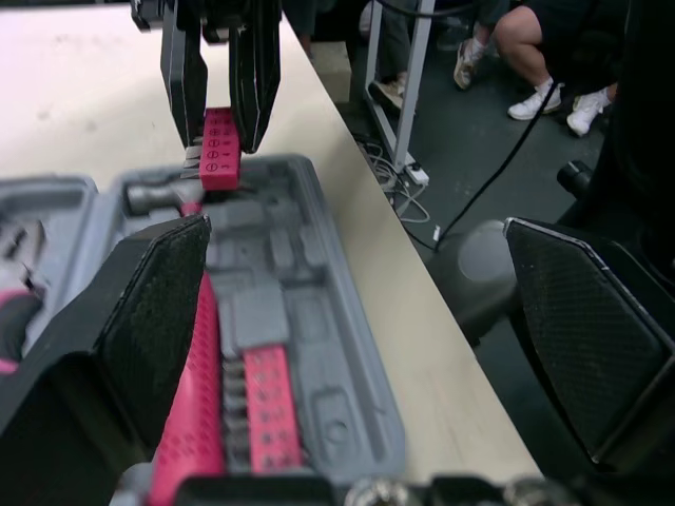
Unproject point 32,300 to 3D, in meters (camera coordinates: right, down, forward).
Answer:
(-0.128, 0.020, 0.171)

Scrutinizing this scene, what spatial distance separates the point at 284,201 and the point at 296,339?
0.085 meters

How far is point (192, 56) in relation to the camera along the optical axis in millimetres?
192

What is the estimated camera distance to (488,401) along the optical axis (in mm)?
182

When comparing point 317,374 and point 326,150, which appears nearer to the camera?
point 317,374

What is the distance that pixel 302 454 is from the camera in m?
0.148

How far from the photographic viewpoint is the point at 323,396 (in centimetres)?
16.4

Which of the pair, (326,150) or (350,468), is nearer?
(350,468)

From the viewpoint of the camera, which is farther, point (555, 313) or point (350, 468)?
point (350, 468)

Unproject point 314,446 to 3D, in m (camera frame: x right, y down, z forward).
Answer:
(-0.009, 0.073, 0.156)

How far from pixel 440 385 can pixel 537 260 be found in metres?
0.116

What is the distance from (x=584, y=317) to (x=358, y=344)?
12.1 centimetres

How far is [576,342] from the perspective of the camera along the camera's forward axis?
0.072m

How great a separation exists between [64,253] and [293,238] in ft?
0.365

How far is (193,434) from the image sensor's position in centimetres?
14.2

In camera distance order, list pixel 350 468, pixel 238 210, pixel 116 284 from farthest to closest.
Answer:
pixel 238 210
pixel 350 468
pixel 116 284

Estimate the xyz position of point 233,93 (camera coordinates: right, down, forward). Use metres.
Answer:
(-0.050, -0.076, 0.196)

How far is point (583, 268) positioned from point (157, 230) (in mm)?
79

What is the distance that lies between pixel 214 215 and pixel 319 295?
71 mm

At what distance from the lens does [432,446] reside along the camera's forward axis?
0.166 m

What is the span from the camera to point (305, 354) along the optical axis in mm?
182

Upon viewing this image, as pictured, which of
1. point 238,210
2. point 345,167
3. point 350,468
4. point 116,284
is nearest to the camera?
point 116,284

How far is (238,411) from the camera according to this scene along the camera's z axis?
6.27 inches
